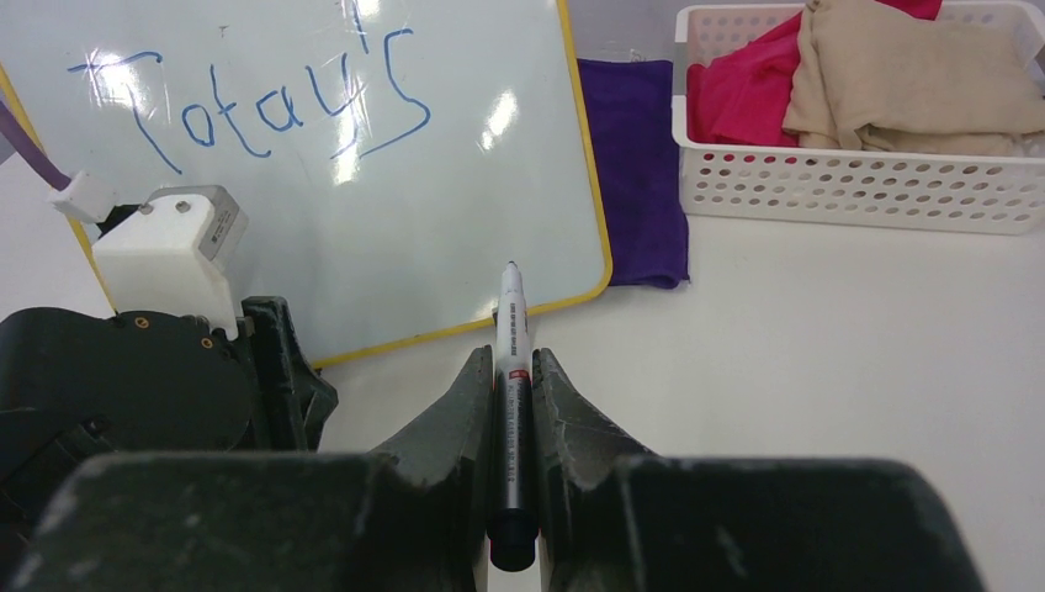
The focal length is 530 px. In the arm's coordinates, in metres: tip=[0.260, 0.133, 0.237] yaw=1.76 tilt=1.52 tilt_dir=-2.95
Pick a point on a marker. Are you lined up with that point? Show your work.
Marker: at (513, 506)
Where the gripper would land if it went straight down: (514, 357)
Gap right in the image ≈ 0.005 m
Gap up in the image ≈ -0.049 m
Image right, in the arm's axes = (cos(yaw), sin(yaw)) = (cos(1.76), sin(1.76)) = (-0.188, 0.982)
Image up, in the arm's axes = (-sin(yaw), cos(yaw)) = (-0.982, -0.188)
Move = gap right × image right + gap up × image up = 0.005 × (-0.188, 0.982) + (-0.049) × (-0.982, -0.188) = (0.047, 0.014) m
Target = tip + move = (0.260, 0.133) + (0.047, 0.014) = (0.307, 0.147) m
Distance to move = √(0.047² + 0.014²) = 0.049 m
Lined up (within 0.02 m)? 0.049 ≥ 0.02, so no
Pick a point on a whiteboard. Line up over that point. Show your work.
Whiteboard: at (378, 116)
Where the gripper would land if it went straight down: (514, 357)
Gap right in the image ≈ -0.099 m
Gap up in the image ≈ 0.225 m
Image right, in the arm's axes = (cos(yaw), sin(yaw)) = (cos(1.76), sin(1.76)) = (-0.188, 0.982)
Image up, in the arm's axes = (-sin(yaw), cos(yaw)) = (-0.982, -0.188)
Move = gap right × image right + gap up × image up = -0.099 × (-0.188, 0.982) + 0.225 × (-0.982, -0.188) = (-0.202, -0.140) m
Target = tip + move = (0.260, 0.133) + (-0.202, -0.140) = (0.058, -0.007) m
Distance to move = √((-0.202)² + (-0.140)²) = 0.246 m
Lined up to begin with (within 0.02 m)? 0.246 ≥ 0.02, so no
